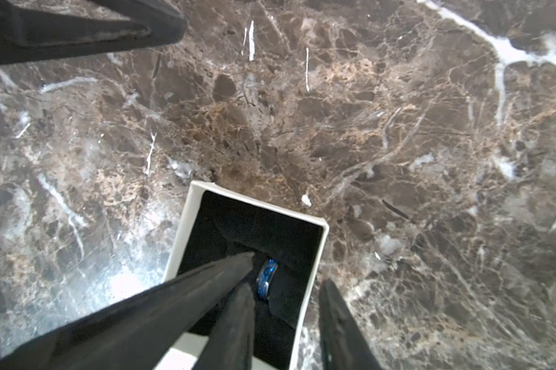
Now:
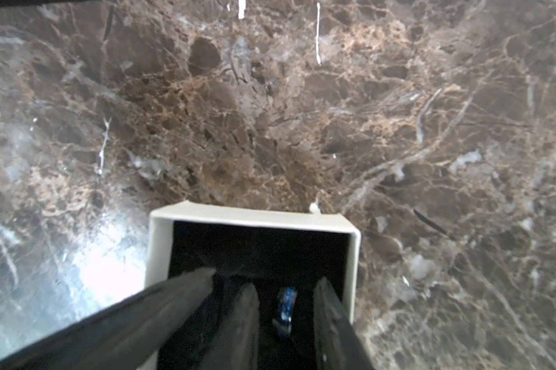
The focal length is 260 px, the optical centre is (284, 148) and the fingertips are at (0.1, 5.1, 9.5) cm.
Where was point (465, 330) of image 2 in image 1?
[427, 296]
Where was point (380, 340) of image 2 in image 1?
[357, 304]
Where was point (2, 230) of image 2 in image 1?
[74, 216]
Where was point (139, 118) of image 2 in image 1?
[177, 133]
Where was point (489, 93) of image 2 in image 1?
[438, 110]
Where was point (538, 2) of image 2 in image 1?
[473, 42]
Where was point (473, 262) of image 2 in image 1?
[431, 241]
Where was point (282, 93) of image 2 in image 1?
[281, 113]
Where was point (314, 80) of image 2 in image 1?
[304, 103]
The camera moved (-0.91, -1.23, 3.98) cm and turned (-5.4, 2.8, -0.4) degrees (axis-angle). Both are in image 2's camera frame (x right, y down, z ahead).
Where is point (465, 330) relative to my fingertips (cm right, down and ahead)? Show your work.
Same point in image 1: (427, 296)
Lens distortion: small
With the camera's turn undone = (427, 296) rotated by (5.4, -2.8, 0.4) degrees = (404, 263)
Parallax in y = 263 - 330 = -67 px
Pixels from centre = 263 - 148 = 115 px
Depth = (focal length × move down - pixels from centre × move ahead) / parallax = (260 × (-1.23) - 115 × 3.98) / (-67) = (-319.8 - 457.7) / (-67) = -777.5 / (-67) = 11.6 cm
Right of the camera ≈ 8.1 cm
Down from the camera ≈ 7.6 cm
Offset = (right, down, depth) - fingertips = (8.1, 7.6, 11.6) - (0.1, 5.1, 9.5) = (8.0, 2.5, 2.1) cm
Between the fingers? no
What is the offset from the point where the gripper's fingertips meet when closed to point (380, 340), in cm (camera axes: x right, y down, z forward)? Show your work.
Same point in image 1: (357, 304)
Lens distortion: small
With the camera's turn undone = (357, 304) rotated by (5.4, -2.8, 0.4) degrees = (339, 271)
Parallax in y = 271 - 340 = -69 px
Pixels from centre = 271 - 148 = 123 px
Depth = (focal length × move down - pixels from centre × move ahead) / parallax = (260 × (-1.23) - 123 × 3.98) / (-69) = (-319.8 - 489.54) / (-69) = -809.34 / (-69) = 11.7 cm
Right of the camera ≈ 4.3 cm
Down from the camera ≈ 8.1 cm
Offset = (right, down, depth) - fingertips = (4.3, 8.1, 11.7) - (0.1, 5.1, 9.5) = (4.2, 3.0, 2.2) cm
Between the fingers? no
